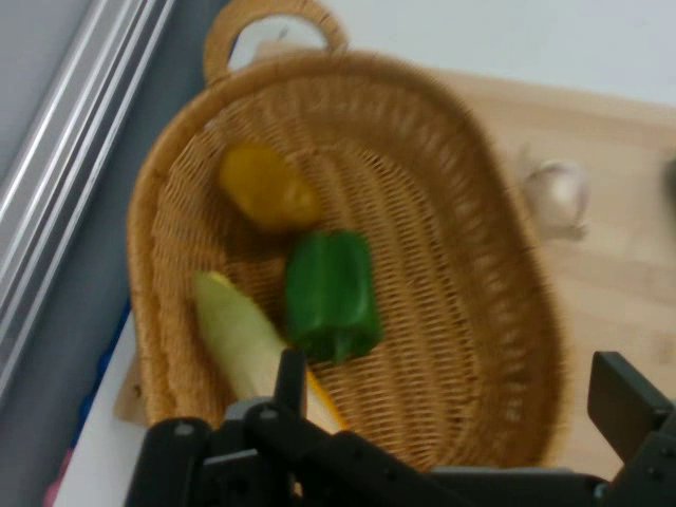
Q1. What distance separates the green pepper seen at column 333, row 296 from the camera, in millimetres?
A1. 416 mm, roughly.

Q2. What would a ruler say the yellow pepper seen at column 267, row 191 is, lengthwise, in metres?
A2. Probably 0.085 m.

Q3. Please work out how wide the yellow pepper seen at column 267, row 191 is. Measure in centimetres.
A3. 5.4 cm, roughly.

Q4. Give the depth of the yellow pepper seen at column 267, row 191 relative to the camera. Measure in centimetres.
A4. 46.4 cm from the camera.

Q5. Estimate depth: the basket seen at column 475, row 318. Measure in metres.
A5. The basket seen at column 475, row 318 sits about 0.455 m away.

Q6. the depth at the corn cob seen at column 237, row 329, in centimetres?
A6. The depth is 42.2 cm.

